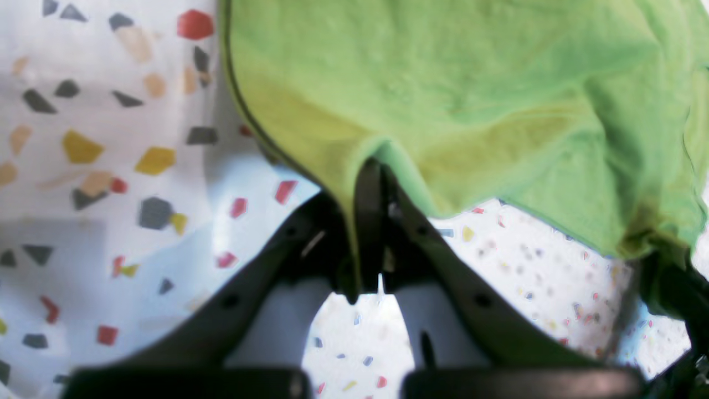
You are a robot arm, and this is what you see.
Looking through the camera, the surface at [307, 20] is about 0.149m away.
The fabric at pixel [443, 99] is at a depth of 0.185m.
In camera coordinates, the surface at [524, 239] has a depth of 0.246m.
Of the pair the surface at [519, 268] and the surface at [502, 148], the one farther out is the surface at [519, 268].
